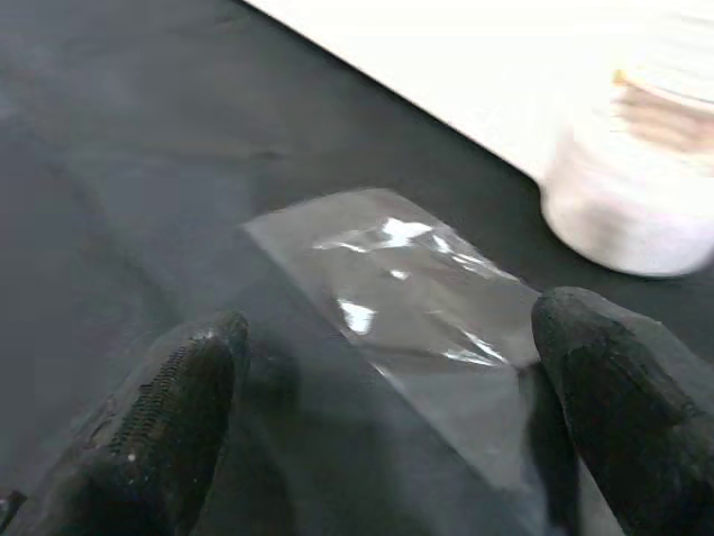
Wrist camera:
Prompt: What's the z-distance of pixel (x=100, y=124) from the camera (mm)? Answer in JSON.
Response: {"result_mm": 186}

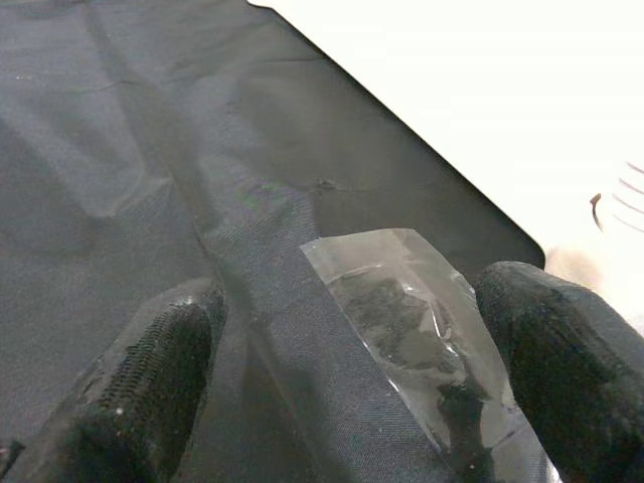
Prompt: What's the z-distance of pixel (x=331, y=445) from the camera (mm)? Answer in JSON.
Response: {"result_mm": 111}

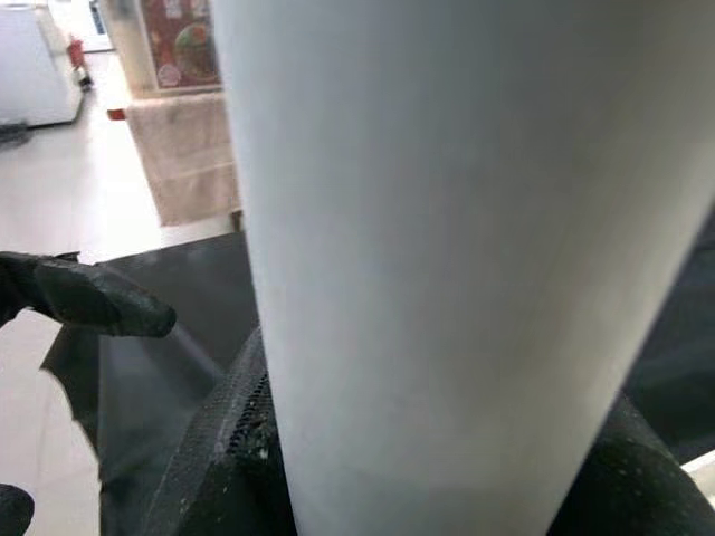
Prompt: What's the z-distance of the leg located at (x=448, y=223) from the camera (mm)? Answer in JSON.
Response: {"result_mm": 45}

